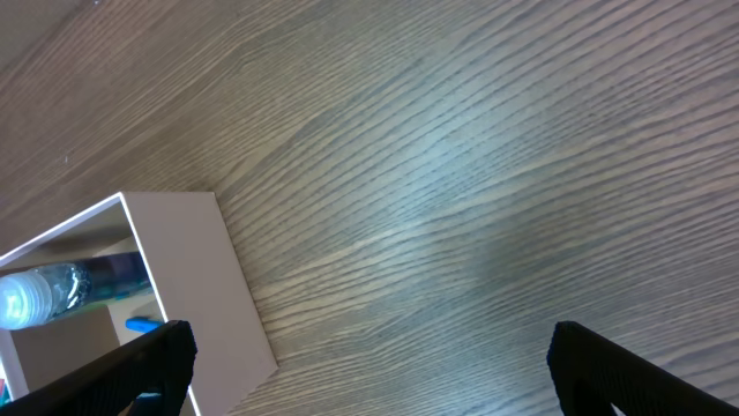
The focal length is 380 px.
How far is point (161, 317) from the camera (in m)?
0.40
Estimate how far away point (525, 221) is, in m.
0.29
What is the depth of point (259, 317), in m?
0.36
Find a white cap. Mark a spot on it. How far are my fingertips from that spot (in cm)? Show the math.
Where the fingertips would meet: at (365, 343), depth ≈ 9.5 cm
White cap: at (27, 299), depth ≈ 27.8 cm
Forward = object depth - fingertip depth = 27.8 - 9.5 = 18.3 cm
Right of the fingertips ≈ -25.3 cm
Down from the fingertips ≈ 3.5 cm
Straight-line distance = sqrt(forward^2 + right^2 + down^2) = sqrt(18.3^2 + (-25.3)^2 + 3.5^2) = 31.4 cm
